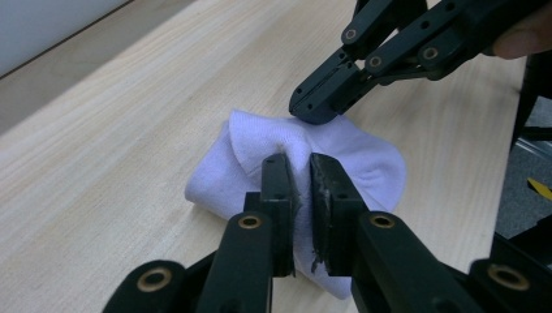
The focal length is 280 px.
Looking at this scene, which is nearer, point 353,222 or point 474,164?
point 353,222

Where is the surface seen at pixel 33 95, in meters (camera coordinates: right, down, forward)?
(-0.131, -0.033, 0.151)

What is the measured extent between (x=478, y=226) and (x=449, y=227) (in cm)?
2.0

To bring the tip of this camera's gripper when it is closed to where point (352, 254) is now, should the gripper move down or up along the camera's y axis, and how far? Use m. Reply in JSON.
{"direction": "down", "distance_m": 0.018}

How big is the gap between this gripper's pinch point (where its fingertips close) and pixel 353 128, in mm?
65

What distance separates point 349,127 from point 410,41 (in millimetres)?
56

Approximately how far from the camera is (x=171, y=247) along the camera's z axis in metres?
0.129

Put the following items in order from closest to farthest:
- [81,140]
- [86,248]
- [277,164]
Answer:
[277,164] < [86,248] < [81,140]

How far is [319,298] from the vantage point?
0.428ft

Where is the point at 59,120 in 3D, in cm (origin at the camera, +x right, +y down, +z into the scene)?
(-11.4, -1.9, 14.7)

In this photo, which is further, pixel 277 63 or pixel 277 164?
pixel 277 63

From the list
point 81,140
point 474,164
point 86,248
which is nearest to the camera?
point 86,248

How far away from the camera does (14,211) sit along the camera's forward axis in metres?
0.123

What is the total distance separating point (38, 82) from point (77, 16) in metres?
0.045

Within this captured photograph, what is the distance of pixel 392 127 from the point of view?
18.9 centimetres

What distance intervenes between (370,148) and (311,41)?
0.106m

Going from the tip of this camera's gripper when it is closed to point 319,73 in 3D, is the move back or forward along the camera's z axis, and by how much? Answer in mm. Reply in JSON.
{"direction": "forward", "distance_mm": 32}

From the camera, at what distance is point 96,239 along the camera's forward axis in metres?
0.125

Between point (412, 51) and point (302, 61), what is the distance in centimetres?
9.4

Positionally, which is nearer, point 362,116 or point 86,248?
point 86,248

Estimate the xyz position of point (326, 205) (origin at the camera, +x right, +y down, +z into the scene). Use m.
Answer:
(0.014, 0.013, 0.078)

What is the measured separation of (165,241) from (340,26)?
0.204 metres

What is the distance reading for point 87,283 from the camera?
0.381ft

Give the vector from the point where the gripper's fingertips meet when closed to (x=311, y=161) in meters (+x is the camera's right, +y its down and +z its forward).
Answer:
(0.003, -0.006, -0.013)

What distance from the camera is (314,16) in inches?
9.04

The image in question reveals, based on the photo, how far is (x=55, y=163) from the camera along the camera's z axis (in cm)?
13.6

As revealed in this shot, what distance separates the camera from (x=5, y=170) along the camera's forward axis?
131mm
